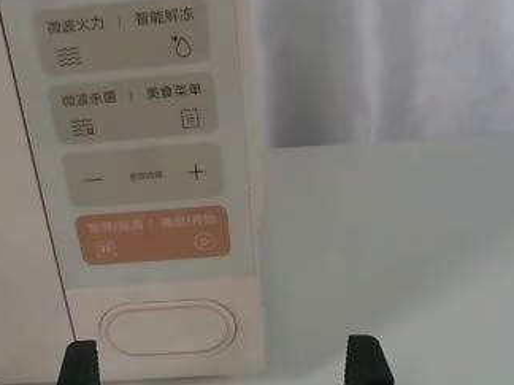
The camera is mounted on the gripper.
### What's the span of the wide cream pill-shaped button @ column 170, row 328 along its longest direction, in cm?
5.7

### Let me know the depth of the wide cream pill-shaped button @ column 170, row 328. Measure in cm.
26.4

